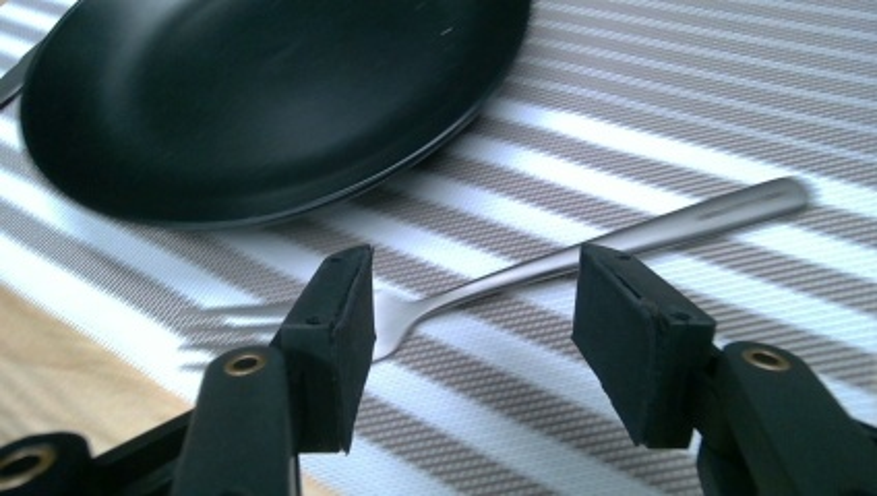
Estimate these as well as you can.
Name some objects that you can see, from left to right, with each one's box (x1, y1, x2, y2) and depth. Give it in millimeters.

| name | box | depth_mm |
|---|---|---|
| striped placemat | [0, 0, 877, 494] | 168 |
| black plate | [21, 0, 530, 227] | 190 |
| silver fork | [196, 178, 809, 362] | 140 |

